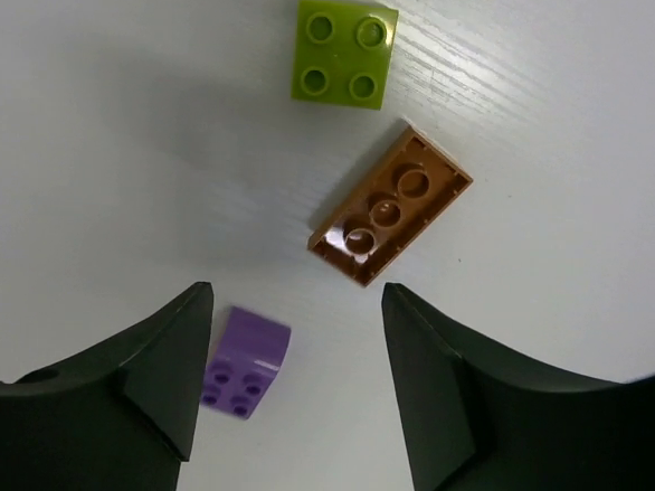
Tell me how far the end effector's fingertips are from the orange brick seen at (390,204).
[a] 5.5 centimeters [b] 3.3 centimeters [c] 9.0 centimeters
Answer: [a] 5.5 centimeters
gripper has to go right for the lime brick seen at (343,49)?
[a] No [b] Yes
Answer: [b] Yes
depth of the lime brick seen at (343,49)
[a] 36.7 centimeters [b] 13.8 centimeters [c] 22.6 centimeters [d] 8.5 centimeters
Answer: [b] 13.8 centimeters
